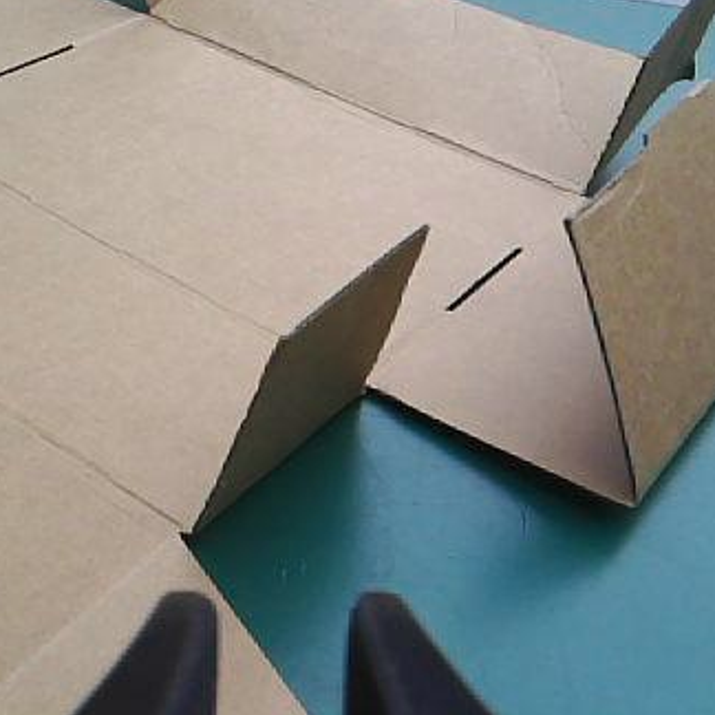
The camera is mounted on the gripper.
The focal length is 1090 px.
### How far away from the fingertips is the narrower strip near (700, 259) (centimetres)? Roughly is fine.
around 31 centimetres

